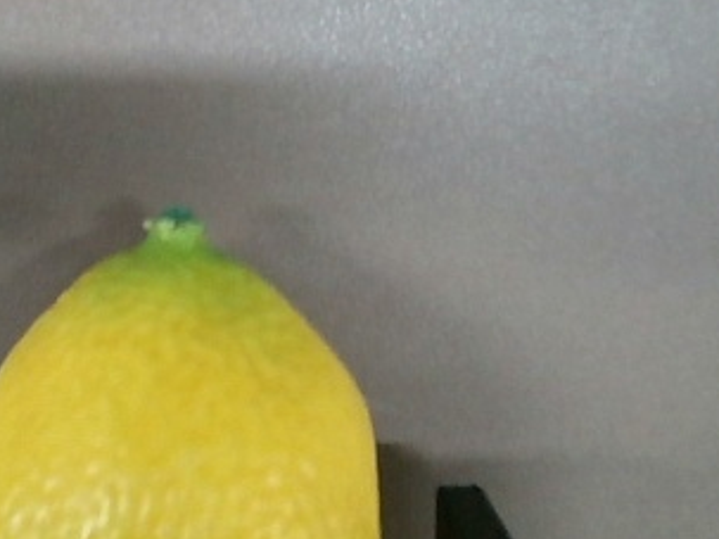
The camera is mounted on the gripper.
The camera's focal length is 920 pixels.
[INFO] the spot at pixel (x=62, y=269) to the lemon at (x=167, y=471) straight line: 5.6 centimetres
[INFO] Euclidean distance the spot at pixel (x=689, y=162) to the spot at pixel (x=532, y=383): 4.6 centimetres
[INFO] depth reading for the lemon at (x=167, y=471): 10.8 centimetres
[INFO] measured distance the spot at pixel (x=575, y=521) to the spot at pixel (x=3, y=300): 10.8 centimetres
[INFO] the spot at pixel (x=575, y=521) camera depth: 17.4 centimetres
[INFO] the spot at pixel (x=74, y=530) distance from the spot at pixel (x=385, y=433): 7.0 centimetres
